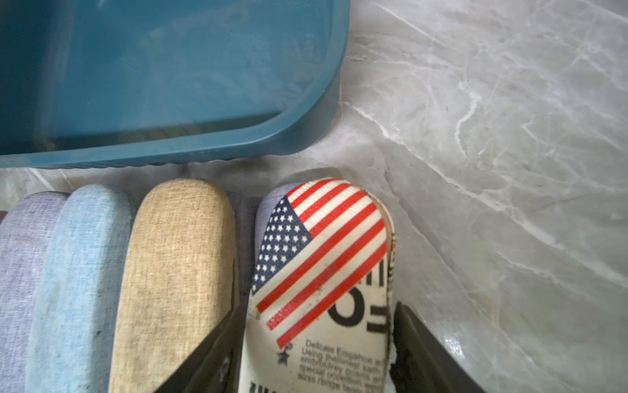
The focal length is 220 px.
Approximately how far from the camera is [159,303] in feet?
0.352

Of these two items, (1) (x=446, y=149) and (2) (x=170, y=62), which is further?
(2) (x=170, y=62)

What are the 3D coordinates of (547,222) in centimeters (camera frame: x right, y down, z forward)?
(14.2, 1.5, 13.3)

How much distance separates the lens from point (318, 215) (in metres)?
0.090

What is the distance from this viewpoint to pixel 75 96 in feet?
0.794

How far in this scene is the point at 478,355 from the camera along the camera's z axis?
5.25 inches

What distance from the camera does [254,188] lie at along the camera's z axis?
18.2 cm

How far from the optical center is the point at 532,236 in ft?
0.439

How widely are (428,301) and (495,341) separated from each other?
4.0cm

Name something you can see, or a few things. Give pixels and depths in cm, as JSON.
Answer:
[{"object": "flag case", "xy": [323, 238], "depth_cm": 8.8}]

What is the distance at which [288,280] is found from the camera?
87 millimetres

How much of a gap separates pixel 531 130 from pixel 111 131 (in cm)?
35.4

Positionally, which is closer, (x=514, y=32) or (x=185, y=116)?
(x=514, y=32)

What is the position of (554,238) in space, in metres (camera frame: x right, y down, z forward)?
(0.144, 0.024, 0.131)

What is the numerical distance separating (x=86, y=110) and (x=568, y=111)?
1.361 feet

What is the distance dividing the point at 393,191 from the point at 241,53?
0.169m

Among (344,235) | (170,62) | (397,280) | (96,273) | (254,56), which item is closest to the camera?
(344,235)

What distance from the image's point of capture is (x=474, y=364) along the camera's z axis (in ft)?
0.437
